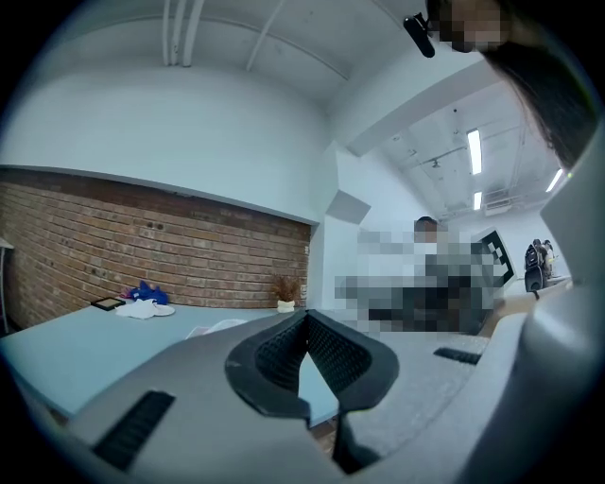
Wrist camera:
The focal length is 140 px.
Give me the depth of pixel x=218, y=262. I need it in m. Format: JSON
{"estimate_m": 0.816}
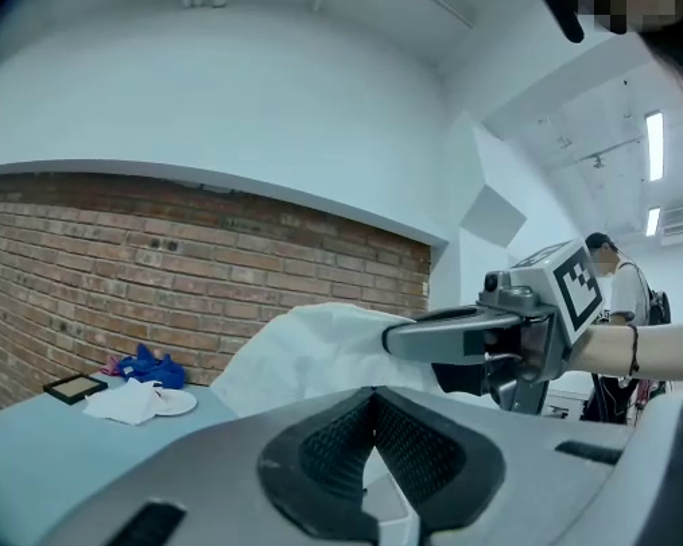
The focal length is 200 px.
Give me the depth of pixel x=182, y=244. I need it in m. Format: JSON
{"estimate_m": 0.627}
